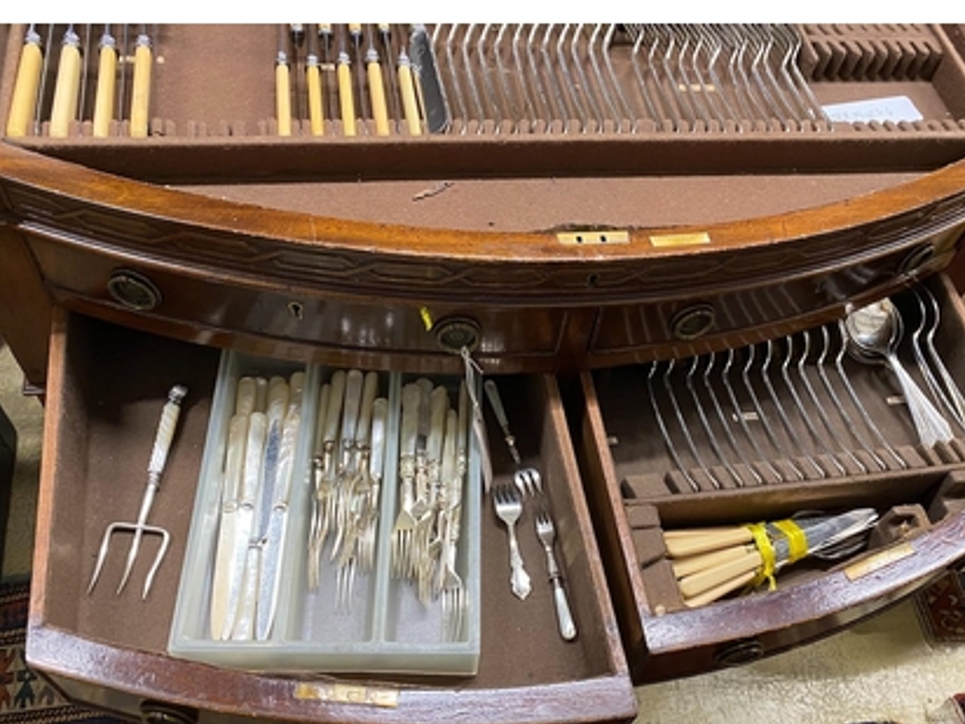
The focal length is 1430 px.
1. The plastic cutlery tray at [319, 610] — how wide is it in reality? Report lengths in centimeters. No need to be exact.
26 cm
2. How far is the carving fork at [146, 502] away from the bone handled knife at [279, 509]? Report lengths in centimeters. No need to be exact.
10 cm
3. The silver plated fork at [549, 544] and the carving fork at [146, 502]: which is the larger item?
The carving fork
